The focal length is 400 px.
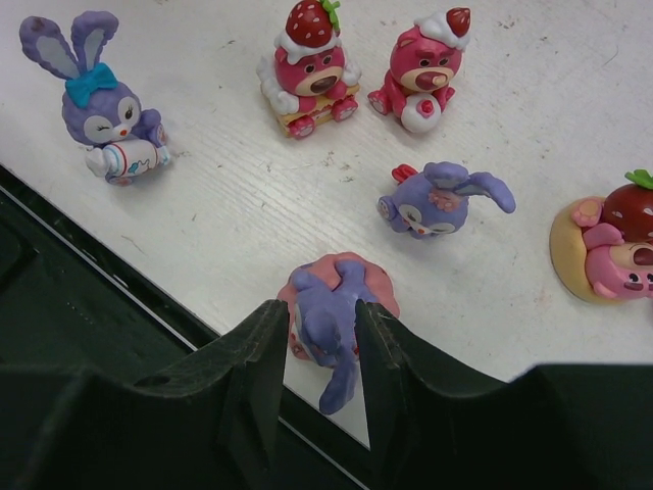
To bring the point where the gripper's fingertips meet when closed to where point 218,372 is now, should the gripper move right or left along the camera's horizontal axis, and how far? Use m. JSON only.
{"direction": "left", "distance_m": 0.018}

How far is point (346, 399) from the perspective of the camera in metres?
0.14

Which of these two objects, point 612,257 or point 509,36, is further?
point 509,36

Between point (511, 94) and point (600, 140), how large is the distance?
6.3 cm

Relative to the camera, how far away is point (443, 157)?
0.24 metres

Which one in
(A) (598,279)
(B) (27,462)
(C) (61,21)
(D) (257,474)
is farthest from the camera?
(C) (61,21)

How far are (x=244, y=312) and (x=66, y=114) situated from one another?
0.13 m

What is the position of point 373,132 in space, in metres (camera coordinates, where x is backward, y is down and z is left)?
(-0.243, -0.067, -0.030)

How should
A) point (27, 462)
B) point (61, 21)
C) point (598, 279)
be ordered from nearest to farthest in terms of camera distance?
point (27, 462) < point (598, 279) < point (61, 21)

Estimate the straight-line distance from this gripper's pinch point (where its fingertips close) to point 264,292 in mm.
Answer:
80

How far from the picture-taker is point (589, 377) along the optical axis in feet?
0.11

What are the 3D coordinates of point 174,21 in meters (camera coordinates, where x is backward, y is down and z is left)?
(-0.250, -0.139, 0.094)

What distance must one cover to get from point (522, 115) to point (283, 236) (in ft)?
0.55

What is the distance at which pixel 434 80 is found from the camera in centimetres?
20.3

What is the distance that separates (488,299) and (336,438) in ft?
0.37

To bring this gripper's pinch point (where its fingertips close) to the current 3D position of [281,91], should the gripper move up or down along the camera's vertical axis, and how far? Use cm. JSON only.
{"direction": "up", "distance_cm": 9.8}

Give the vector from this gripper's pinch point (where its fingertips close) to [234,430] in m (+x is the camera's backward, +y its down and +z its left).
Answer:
(0.065, 0.021, 0.016)

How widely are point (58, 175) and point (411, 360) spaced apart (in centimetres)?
23.2

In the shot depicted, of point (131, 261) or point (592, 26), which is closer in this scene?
point (131, 261)

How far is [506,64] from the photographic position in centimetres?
25.7

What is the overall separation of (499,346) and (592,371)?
0.21 m

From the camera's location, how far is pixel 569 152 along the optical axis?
24.8 centimetres

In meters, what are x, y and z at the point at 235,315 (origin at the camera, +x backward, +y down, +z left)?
(-0.220, 0.040, 0.049)

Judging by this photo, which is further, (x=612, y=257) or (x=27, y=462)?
(x=612, y=257)

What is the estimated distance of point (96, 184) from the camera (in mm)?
229

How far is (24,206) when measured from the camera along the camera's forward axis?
225 millimetres

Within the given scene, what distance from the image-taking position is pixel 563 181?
0.24 m
